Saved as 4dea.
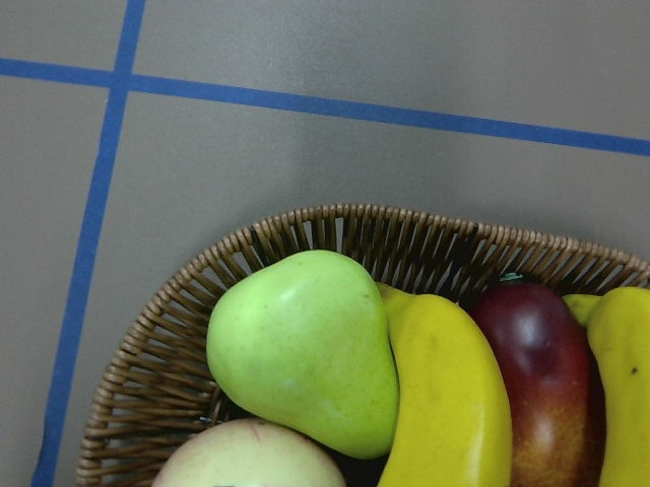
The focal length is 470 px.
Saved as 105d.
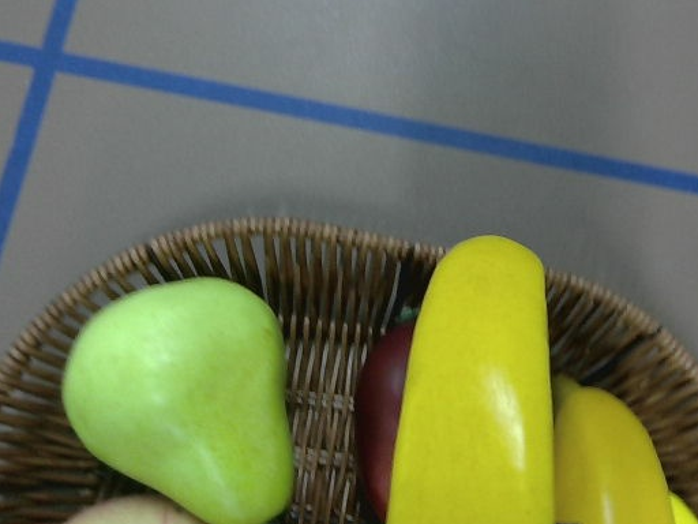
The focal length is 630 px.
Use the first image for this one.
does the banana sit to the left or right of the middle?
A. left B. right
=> B
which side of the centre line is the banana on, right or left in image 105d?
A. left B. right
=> B
